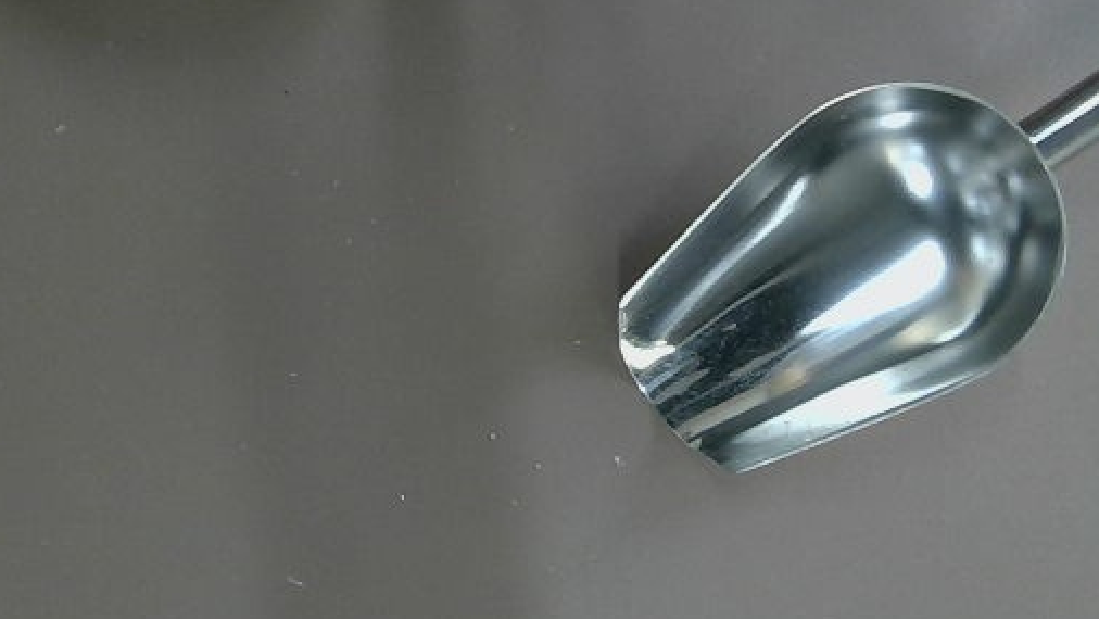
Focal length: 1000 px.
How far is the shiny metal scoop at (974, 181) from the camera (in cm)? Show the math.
Real span ~ 7.9 cm
Endpoints: (877, 84), (1061, 269)
Span in the image = sqrt((1061 - 877)**2 + (269 - 84)**2) = 261 px
Distance from the camera = focal length * real span / span in the image = 1000 * 7.9 / 261 = 30.3 cm
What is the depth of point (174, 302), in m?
0.344
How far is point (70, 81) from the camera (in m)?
0.343
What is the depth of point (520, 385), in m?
0.346
